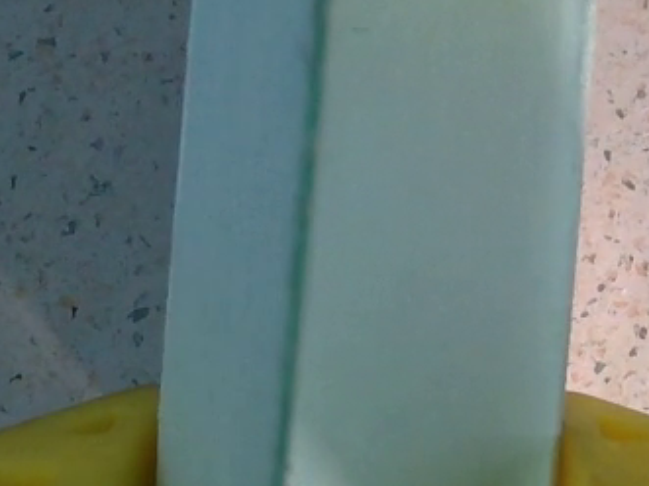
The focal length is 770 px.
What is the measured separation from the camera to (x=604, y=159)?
6.80 inches

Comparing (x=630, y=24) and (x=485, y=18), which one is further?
(x=630, y=24)

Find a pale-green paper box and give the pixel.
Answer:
(395,134)

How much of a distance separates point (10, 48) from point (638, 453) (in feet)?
0.54

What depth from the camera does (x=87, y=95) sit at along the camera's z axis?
18.1 centimetres

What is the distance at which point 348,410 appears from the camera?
70 mm

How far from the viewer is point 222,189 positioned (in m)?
0.07

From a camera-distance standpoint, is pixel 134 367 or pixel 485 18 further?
pixel 134 367

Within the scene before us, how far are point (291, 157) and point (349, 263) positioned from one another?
0.01 m

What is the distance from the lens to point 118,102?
7.11 inches

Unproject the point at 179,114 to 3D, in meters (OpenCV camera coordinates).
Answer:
(-0.034, -0.031, 0.180)

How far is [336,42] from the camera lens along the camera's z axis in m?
0.06

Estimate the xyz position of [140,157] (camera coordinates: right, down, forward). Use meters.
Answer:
(-0.044, -0.020, 0.182)

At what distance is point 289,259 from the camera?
0.218ft

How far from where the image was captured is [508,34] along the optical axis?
0.07 meters

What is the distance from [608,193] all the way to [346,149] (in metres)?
0.12
